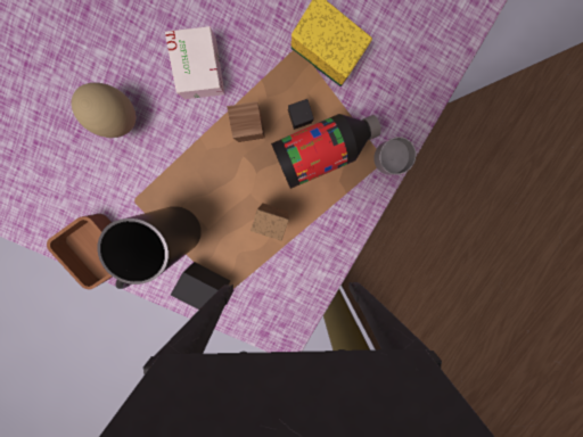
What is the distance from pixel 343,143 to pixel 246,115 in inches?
5.2
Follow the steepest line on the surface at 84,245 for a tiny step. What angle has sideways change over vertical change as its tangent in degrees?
90
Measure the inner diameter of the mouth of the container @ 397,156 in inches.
2.0
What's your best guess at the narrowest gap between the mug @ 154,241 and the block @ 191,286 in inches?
0.7
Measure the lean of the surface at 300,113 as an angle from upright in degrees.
90
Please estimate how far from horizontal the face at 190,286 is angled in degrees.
0
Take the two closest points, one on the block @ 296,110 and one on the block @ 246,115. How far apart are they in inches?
1.6
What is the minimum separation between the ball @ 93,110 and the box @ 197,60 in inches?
2.5
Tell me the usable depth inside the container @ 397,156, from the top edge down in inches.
0.7
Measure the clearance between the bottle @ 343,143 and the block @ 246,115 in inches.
0.6
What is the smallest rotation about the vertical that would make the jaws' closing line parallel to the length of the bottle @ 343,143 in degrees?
22
